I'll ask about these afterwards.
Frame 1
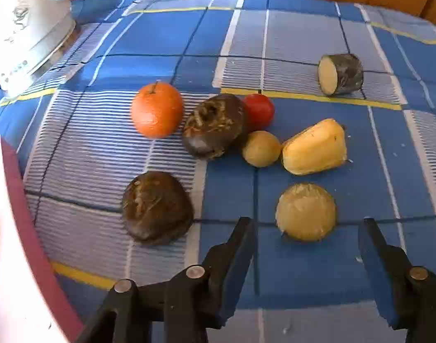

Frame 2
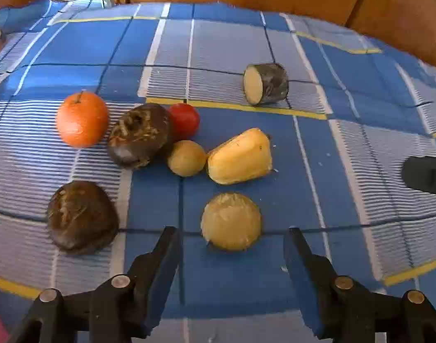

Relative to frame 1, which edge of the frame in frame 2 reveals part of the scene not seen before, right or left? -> Right
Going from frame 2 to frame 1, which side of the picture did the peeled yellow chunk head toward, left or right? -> Right
